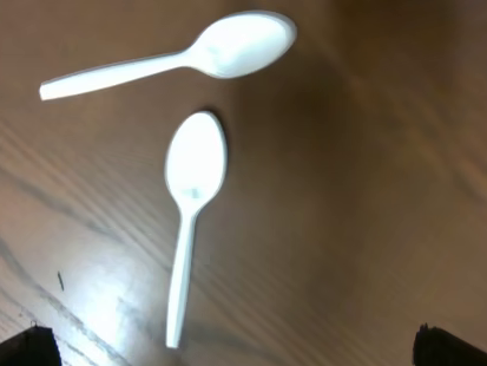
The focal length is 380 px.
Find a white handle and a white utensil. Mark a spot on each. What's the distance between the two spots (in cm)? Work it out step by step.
White handle: at (101, 77), depth ≈ 25.5 cm
White utensil: at (245, 40), depth ≈ 24.6 cm
Gap across the image ≈ 9.8 cm
Depth gap = 25.5 − 24.6 = 0.9 cm
Distance = √(gap across the image² + depth gap²) = √(9.8² + 0.9²) = 9.8 cm
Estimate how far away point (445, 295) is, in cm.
28.9
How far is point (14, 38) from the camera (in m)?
0.25
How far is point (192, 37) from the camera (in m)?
0.26
